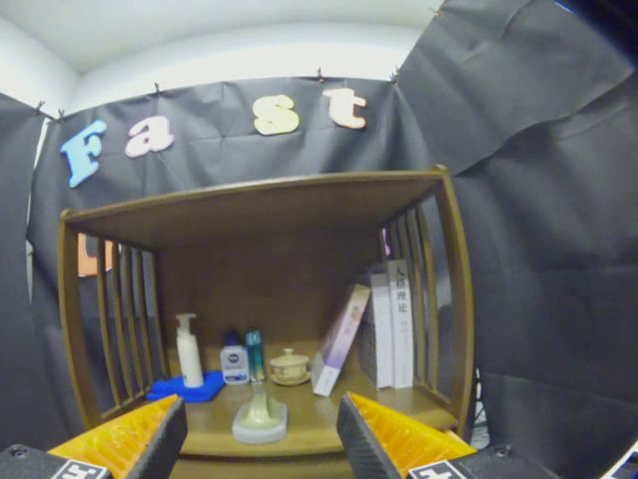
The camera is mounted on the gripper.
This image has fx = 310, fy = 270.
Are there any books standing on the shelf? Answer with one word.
Yes

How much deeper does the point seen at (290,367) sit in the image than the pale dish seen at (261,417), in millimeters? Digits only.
215

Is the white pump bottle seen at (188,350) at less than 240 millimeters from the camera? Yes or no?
No.

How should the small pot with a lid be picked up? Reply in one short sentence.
Hold it gently by its body and keep it upright so the lid doesn't fall off.

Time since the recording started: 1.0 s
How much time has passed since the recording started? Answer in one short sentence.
1.0 s has passed since the recording started.

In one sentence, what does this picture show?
A gripper with two orange-padded fingers faces a wooden shelf holding bottles, books and a small pot, with dark sheeting and colourful letters behind it.

